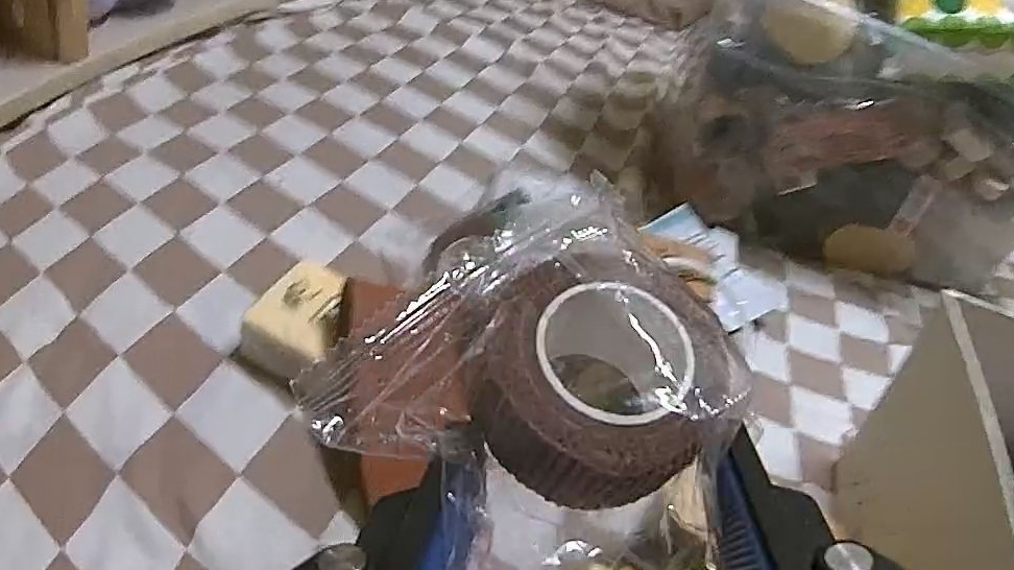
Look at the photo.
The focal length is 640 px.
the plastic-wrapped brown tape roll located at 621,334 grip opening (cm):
3.9
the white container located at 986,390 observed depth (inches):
7.7
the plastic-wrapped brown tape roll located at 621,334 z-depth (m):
0.108
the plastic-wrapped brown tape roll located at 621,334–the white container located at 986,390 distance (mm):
167
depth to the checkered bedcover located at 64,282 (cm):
23.6
